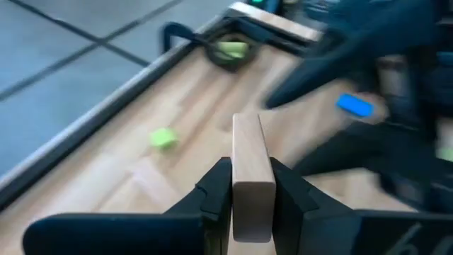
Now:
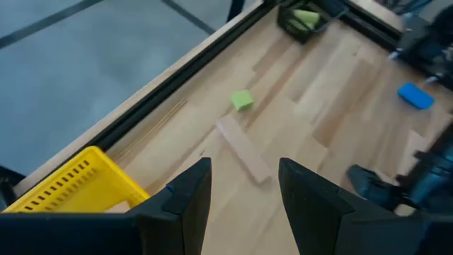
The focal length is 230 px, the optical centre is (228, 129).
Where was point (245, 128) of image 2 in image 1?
[166, 170]
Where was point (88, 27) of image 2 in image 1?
[50, 91]
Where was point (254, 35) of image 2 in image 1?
[180, 72]
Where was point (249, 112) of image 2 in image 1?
[172, 152]
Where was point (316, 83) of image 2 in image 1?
[248, 108]
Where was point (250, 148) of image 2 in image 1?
[171, 191]
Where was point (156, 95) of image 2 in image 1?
[59, 150]
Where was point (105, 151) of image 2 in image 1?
out of view
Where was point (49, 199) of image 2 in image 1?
out of view
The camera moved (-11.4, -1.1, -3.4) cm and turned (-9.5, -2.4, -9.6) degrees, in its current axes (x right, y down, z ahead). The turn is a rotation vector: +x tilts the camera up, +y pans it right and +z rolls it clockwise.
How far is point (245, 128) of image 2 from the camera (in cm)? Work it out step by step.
Same point in image 1: (166, 170)
Lens distortion: small
With the camera's turn undone = (166, 170) rotated by (9.5, 2.4, 9.6) degrees = (174, 122)
Shift in x = 174 − 245 = -71 px
Pixels from centre = 174 − 228 = -54 px
Depth = (focal length × move right − pixels from centre × move ahead) ÷ shift = (230 × (-11.4) − (-54) × (-3.4)) ÷ (-71) = (-2622 − 183.6) ÷ (-71) = -2805.6 ÷ (-71) = 39.5 cm
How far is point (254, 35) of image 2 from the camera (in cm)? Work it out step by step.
Same point in image 1: (180, 72)
Lens distortion: small
With the camera's turn undone = (180, 72) rotated by (9.5, 2.4, 9.6) degrees = (201, 23)
Shift in x = 201 − 254 = -53 px
Pixels from centre = 201 − 228 = -27 px
Depth = (focal length × move right − pixels from centre × move ahead) ÷ shift = (230 × (-11.4) − (-27) × (-3.4)) ÷ (-53) = (-2622 − 91.8) ÷ (-53) = -2713.8 ÷ (-53) = 51.2 cm
